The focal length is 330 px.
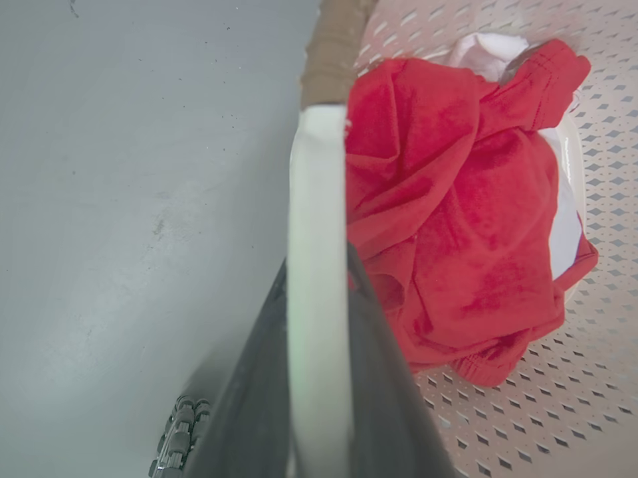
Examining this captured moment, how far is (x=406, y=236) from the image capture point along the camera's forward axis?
6.87 inches

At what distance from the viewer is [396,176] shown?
18.3 centimetres

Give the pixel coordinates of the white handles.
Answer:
(316, 172)

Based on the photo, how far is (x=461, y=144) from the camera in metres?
0.171

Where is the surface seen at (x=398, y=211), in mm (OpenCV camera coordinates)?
(41, -14, 168)

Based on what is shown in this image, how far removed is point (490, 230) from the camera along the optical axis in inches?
7.09

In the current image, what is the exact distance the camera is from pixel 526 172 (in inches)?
7.18

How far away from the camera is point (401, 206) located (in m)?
0.169

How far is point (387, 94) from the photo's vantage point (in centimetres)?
18.1

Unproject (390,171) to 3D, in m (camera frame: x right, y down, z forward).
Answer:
(0.041, -0.039, 0.184)

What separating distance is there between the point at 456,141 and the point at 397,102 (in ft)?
0.132

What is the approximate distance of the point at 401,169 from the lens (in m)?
0.181
